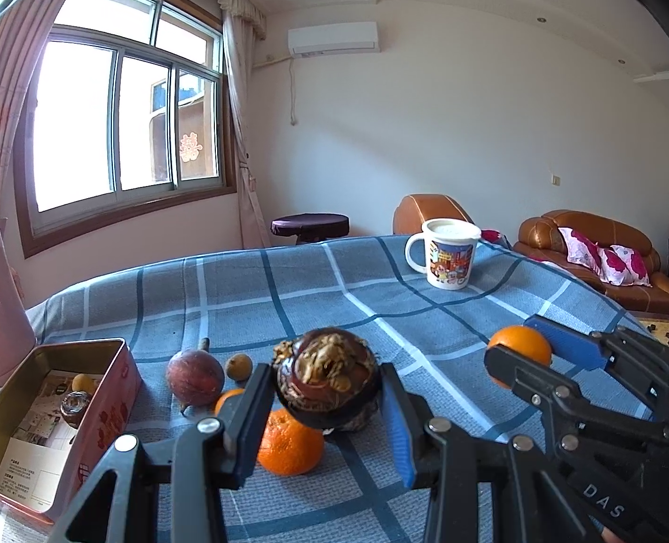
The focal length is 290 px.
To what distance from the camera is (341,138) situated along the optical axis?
2.322m

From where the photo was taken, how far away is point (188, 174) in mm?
1804

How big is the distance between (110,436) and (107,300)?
0.279 metres

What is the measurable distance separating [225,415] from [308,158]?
8.444 feet

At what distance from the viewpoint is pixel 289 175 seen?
98.03 inches

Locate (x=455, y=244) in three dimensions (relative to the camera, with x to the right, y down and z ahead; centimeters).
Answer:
(18.0, -4.2, 40.2)

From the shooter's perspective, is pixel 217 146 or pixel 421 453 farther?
pixel 217 146

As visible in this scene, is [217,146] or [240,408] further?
[217,146]

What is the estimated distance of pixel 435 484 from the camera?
57mm

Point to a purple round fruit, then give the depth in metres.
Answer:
(193, 378), 0.190 metres

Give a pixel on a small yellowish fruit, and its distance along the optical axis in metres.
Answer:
(239, 367), 0.239 metres

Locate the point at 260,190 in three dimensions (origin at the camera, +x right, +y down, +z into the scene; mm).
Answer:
(-684, -761, 2554)

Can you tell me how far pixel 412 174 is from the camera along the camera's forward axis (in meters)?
2.324

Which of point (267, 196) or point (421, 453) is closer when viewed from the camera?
point (421, 453)

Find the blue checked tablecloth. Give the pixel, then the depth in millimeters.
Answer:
(310, 290), 422 millimeters

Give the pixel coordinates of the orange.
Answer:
(519, 350)

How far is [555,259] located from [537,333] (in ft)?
7.454

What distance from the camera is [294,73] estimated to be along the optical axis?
2.157 m

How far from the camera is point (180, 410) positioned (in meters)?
0.195

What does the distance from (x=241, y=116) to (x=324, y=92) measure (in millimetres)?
749

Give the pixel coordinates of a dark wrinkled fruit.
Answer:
(331, 378)

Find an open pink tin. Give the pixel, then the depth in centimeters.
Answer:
(113, 391), 16.9 centimeters

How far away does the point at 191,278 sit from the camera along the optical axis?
0.396 m
